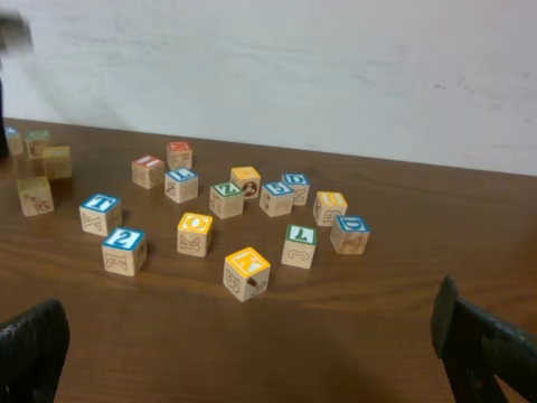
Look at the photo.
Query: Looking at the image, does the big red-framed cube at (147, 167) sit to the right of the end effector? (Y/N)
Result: N
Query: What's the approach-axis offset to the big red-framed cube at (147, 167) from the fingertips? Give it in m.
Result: 0.350 m
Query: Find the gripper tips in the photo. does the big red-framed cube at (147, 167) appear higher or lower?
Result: higher
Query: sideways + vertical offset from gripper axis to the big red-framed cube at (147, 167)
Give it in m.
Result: left: 0.126 m / down: 0.078 m
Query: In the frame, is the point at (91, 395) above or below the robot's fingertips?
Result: below
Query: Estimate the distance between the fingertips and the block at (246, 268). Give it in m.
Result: 0.216 m
